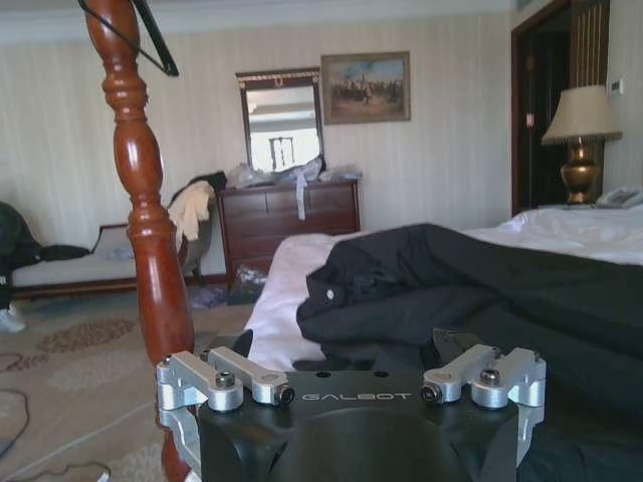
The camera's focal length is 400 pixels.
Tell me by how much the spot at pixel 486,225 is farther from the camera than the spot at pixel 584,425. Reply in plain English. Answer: That's about 362 cm.
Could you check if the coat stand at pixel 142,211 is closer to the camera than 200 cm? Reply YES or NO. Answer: YES.
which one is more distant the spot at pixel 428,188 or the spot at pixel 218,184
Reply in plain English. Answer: It would be the spot at pixel 428,188.
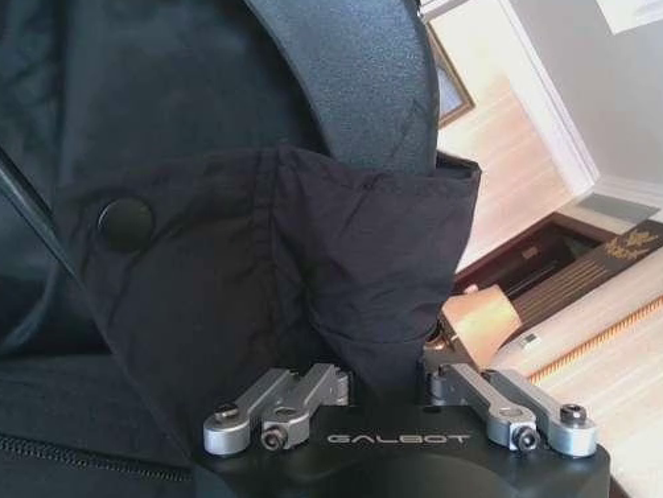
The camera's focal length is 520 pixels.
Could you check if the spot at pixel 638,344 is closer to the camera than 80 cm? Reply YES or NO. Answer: NO.
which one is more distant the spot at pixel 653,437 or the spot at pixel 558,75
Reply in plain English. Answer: It would be the spot at pixel 558,75.
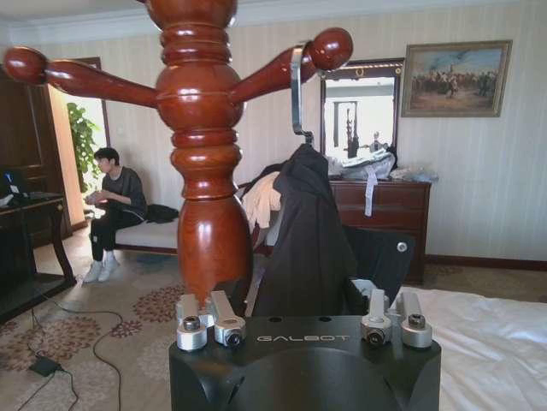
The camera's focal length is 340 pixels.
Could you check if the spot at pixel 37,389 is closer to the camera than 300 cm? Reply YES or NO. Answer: YES.
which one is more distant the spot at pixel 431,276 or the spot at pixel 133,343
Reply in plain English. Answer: It would be the spot at pixel 431,276.
